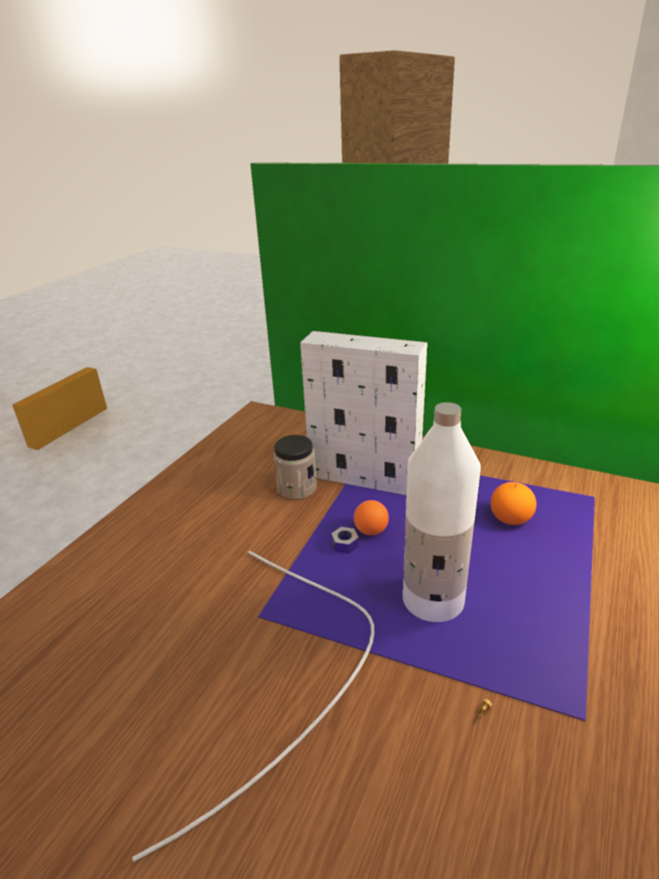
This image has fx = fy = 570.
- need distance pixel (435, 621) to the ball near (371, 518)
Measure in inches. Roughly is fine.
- roughly 8 in
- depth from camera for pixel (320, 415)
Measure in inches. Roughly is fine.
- roughly 40 in
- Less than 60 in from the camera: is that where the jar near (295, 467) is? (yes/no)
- yes
